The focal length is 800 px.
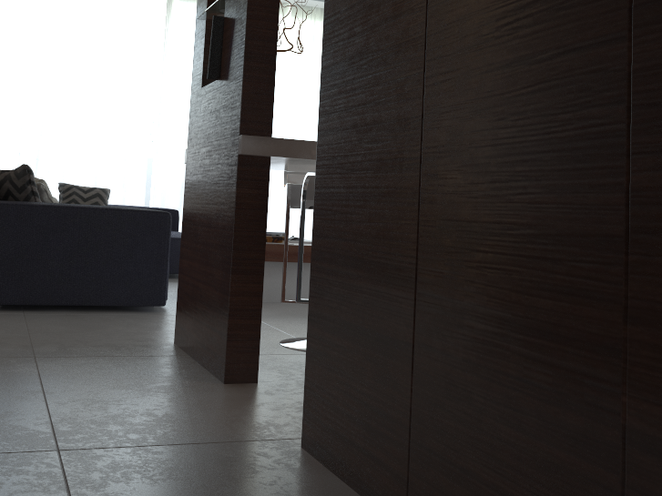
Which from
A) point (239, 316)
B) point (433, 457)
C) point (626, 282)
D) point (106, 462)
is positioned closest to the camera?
point (626, 282)

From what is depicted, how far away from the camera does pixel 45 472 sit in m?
1.62

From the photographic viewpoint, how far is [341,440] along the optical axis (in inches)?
67.1

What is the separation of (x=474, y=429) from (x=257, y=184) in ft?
4.61

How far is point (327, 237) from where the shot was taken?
180cm

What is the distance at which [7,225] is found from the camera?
371 cm

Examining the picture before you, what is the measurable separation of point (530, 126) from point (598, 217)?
19 cm

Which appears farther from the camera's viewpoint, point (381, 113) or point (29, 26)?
point (29, 26)

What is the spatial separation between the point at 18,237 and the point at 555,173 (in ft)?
10.4

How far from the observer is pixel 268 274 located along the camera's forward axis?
4.73 meters

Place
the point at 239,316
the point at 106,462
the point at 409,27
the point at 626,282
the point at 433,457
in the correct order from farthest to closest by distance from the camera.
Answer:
the point at 239,316 → the point at 106,462 → the point at 409,27 → the point at 433,457 → the point at 626,282

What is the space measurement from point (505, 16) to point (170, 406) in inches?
56.7

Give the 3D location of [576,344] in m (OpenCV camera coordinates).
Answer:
(0.31, 0.12, 1.05)

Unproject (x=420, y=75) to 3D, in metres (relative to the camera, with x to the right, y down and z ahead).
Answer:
(0.16, -0.31, 1.43)

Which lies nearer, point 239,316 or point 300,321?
point 239,316

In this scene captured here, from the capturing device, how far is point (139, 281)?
3.97 meters

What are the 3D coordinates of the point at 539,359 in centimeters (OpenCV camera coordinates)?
(28, 15, 112)

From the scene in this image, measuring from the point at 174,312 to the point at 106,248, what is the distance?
1.54 feet

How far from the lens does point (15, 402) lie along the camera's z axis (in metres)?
2.13

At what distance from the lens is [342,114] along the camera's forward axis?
1.74m

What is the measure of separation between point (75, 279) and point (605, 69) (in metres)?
3.27

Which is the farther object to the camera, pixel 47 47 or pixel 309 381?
pixel 47 47

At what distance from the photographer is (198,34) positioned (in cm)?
307
